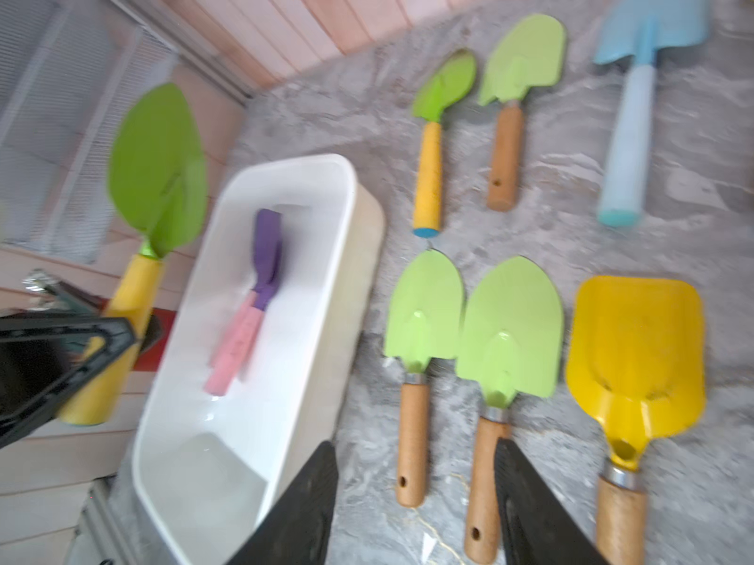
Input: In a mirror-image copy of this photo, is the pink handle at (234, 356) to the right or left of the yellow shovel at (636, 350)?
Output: right
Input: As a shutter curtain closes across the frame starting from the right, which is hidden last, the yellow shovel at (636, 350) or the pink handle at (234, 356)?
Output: the pink handle
